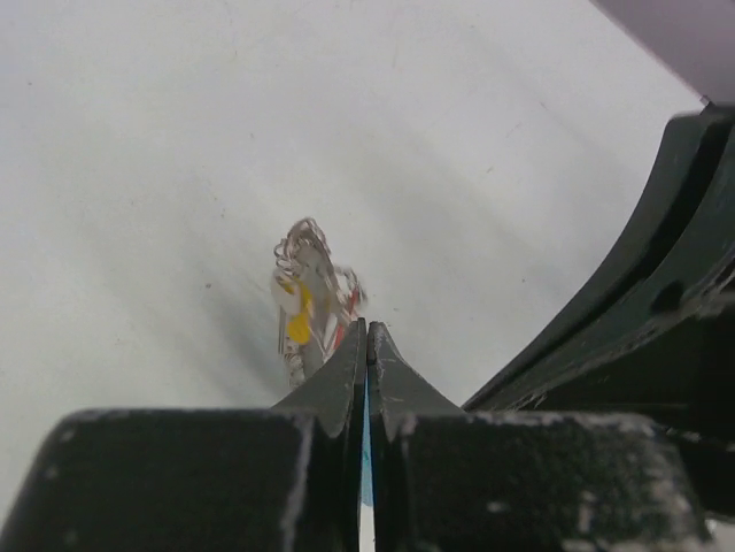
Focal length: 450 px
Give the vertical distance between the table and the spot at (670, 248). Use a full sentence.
The spot at (670, 248) is 24.3 cm above the table.
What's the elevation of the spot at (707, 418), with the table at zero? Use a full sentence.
The spot at (707, 418) is 23.5 cm above the table.
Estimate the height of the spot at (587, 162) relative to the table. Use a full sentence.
Relative to the table, the height of the spot at (587, 162) is 0.0 cm.
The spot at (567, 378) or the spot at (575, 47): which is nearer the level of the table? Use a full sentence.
Of the spot at (567, 378) and the spot at (575, 47), the spot at (575, 47) is lower.
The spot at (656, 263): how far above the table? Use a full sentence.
Relative to the table, the height of the spot at (656, 263) is 23.9 cm.
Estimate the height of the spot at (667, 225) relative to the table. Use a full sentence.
The spot at (667, 225) is 24.4 cm above the table.
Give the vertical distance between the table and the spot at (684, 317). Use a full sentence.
Relative to the table, the height of the spot at (684, 317) is 25.3 cm.
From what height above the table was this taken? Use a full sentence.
The camera is 34.2 cm above the table.
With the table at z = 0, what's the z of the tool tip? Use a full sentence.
To bring its tips level with the table, the hand must descend 19.6 cm.
